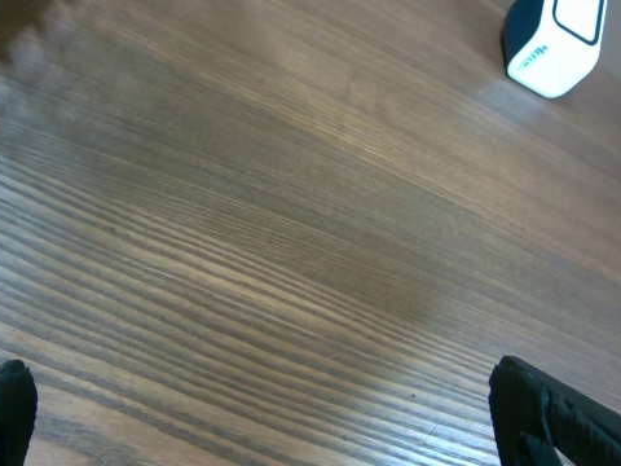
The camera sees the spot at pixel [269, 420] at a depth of 231 millimeters.
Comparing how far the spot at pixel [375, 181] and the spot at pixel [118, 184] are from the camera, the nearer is the spot at pixel [118, 184].
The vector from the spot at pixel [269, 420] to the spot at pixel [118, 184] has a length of 164 millimeters.
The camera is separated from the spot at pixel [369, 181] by 344 millimeters.
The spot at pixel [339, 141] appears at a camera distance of 348 millimeters.
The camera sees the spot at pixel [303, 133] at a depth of 333 millimeters.
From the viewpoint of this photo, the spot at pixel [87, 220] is 228 millimeters away.
